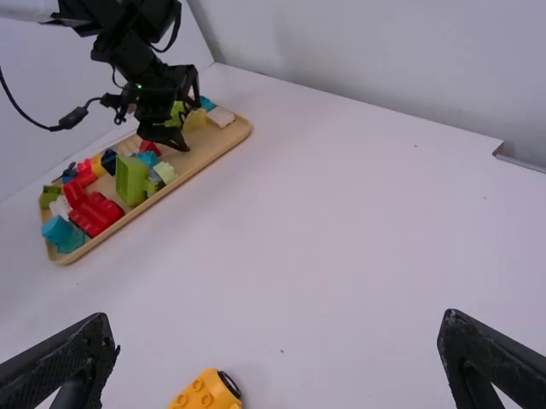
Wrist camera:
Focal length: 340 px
Input: Please tell me the depth of the point at <27, 322> as seen from the camera.
Output: 427 millimeters
Input: Does the point at <419, 324> sit beyond the 140 millimeters mark from the camera? Write 1 for yes and 0 for no.
Output: 1
Input: The point at <491, 336> vs the point at <184, 332>, which is nearer the lens?
Output: The point at <491, 336>
Input: I'd like to know which is nearer the camera: the point at <295, 120> or the point at <90, 152>.
Output: The point at <295, 120>
Input: Give me the range from the camera to the point at <305, 120>.
Output: 543 millimeters
